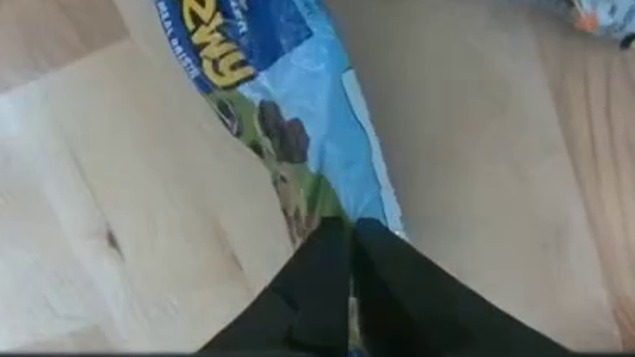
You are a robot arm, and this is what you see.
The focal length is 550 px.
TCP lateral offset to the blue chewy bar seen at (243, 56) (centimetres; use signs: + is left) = +2.0
